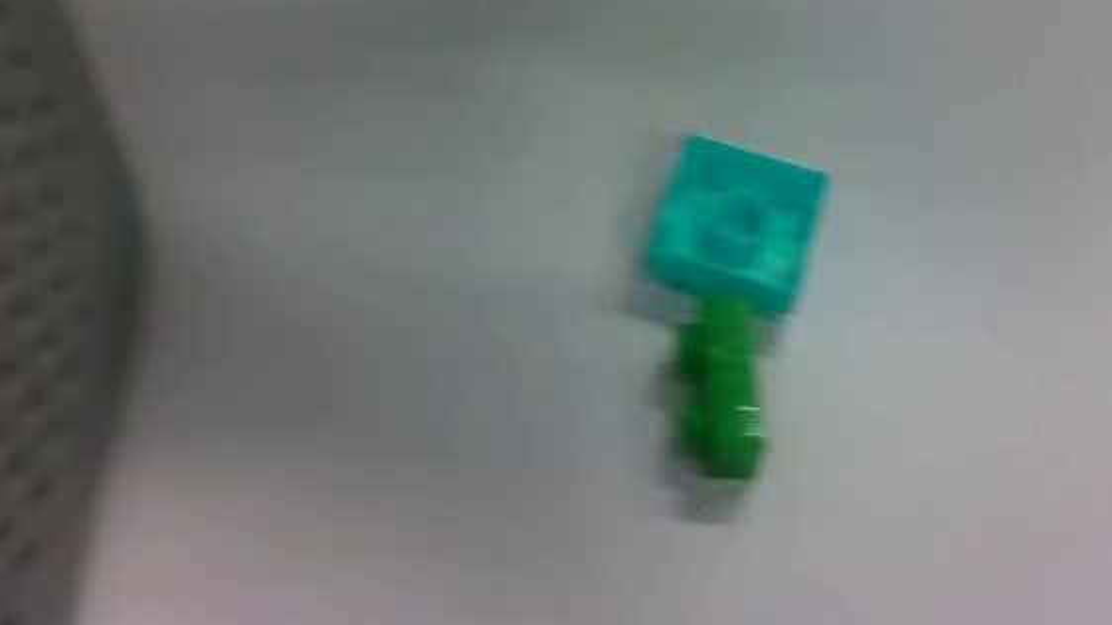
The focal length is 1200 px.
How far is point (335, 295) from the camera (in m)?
0.246
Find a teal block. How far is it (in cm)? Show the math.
Position in the image: (737, 222)
Opposite edges: (661, 204), (811, 249)
Apparent size = √((811 − 661)² + (249 − 204)²) = 157 px
Actual size ≈ 3.1 cm
Distance = focal length × actual size ÷ apparent size = 1200 × 3.1 ÷ 157 = 23.7 cm
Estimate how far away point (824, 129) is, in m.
0.276
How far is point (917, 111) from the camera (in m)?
0.280
